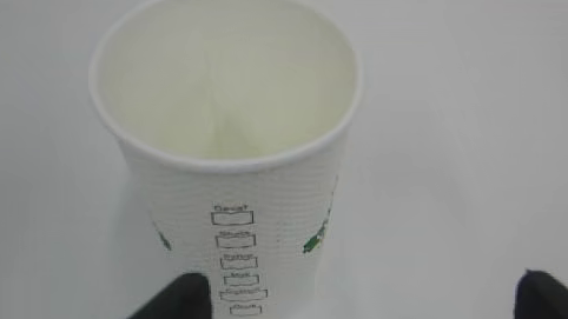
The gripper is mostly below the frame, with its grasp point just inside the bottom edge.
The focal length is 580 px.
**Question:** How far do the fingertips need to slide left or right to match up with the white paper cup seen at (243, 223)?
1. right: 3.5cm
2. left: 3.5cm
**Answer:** 2

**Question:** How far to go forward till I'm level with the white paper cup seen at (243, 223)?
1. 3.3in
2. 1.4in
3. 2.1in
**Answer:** 3

